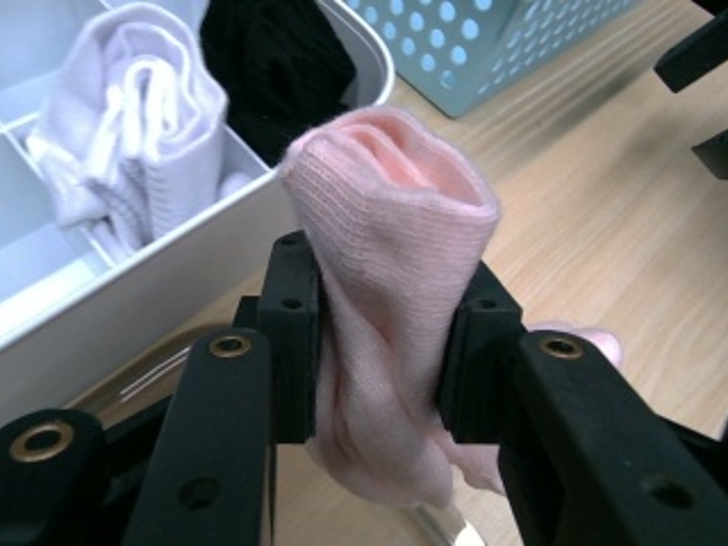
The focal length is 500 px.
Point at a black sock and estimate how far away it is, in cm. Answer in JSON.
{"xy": [271, 60], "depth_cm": 16.4}
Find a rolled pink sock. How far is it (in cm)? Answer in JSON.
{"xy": [387, 260], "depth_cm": 8.0}
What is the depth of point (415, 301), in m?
0.081
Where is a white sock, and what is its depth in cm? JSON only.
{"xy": [135, 126], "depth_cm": 15.7}
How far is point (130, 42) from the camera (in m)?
0.165
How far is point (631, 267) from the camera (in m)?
0.256
